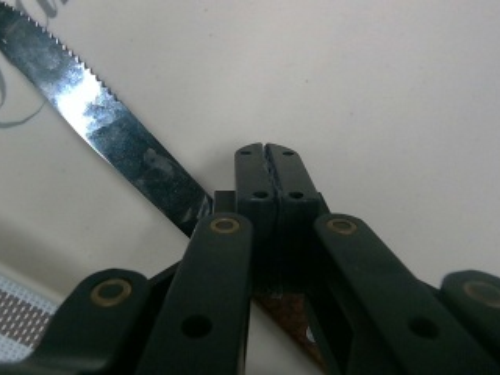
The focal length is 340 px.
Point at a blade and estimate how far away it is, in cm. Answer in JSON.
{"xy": [99, 117], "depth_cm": 10.4}
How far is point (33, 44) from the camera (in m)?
0.100
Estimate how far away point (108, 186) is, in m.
0.105
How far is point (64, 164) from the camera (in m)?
0.102
